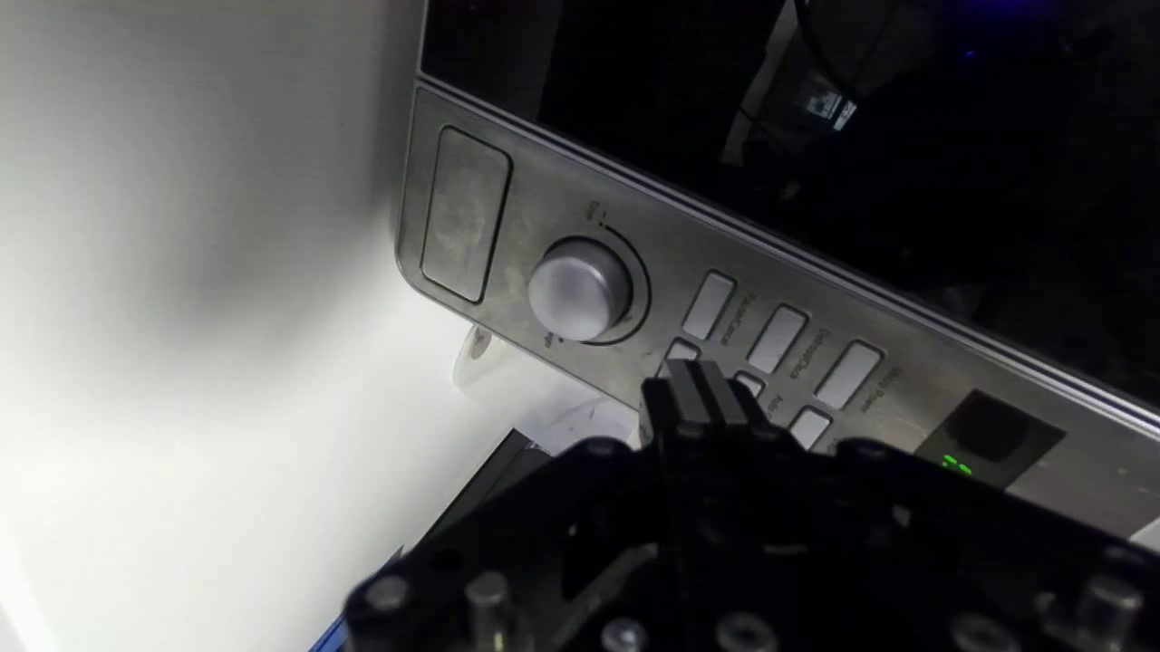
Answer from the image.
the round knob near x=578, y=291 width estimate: 30 millimeters
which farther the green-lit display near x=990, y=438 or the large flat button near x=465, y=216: the large flat button
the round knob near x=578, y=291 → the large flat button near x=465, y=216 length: 50 millimeters
